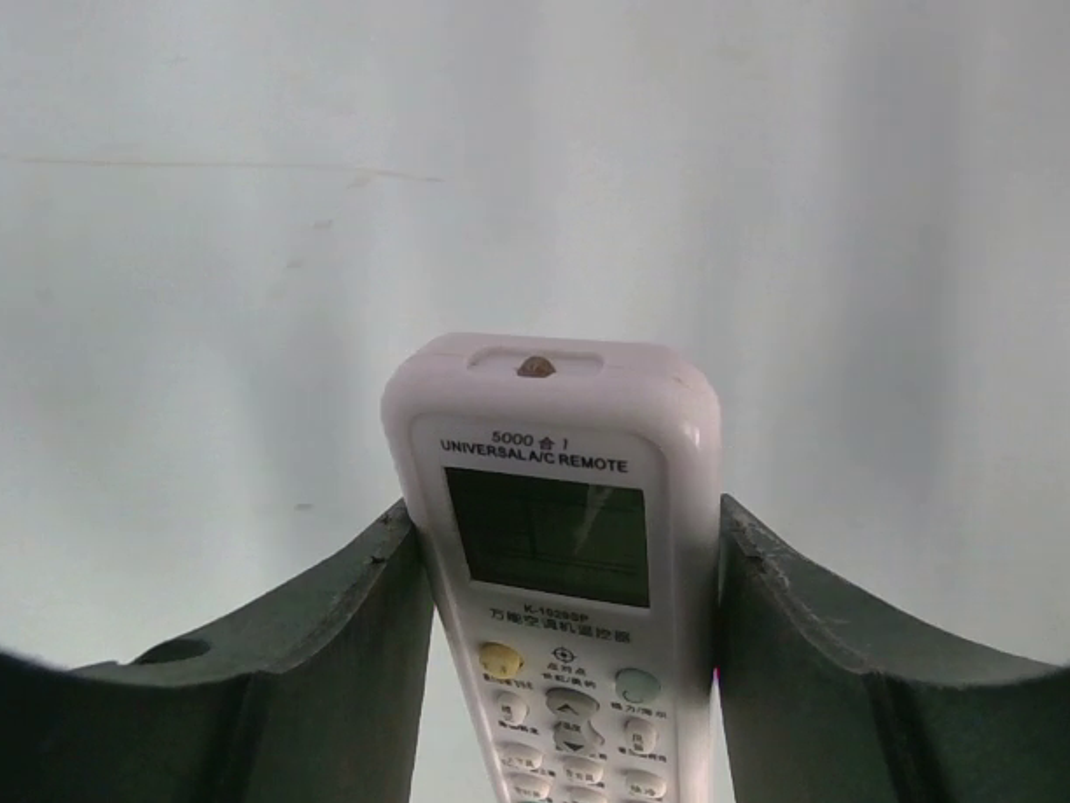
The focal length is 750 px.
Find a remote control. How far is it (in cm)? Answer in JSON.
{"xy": [548, 578], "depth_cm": 12.1}
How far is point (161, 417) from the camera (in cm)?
24.1
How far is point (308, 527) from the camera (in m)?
0.26
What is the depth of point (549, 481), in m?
0.11
